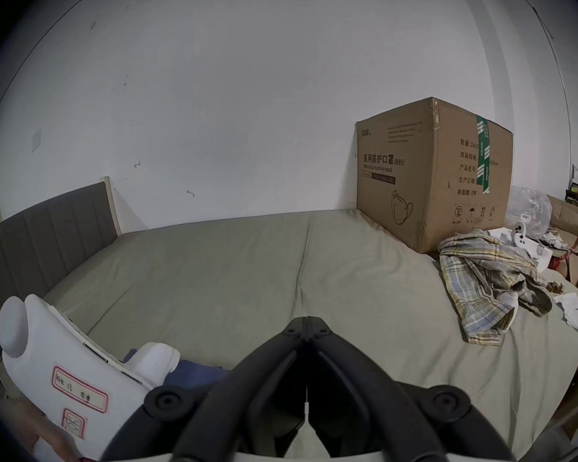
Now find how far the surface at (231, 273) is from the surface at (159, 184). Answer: Around 82.6 cm
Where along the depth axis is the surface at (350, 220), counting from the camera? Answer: Around 89.4 cm
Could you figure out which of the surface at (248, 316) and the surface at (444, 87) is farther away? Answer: The surface at (444, 87)
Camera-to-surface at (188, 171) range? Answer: Around 98.0 cm
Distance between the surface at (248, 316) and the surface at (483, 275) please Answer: Around 55.5 cm
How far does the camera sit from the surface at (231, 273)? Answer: Around 53.0 cm
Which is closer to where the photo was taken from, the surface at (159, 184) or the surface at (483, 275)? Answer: The surface at (483, 275)
